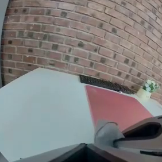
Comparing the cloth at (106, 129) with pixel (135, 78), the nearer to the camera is the cloth at (106, 129).
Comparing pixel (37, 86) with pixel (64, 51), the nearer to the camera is pixel (37, 86).
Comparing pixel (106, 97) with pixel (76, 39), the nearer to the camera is pixel (106, 97).
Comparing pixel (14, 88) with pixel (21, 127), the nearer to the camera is pixel (21, 127).
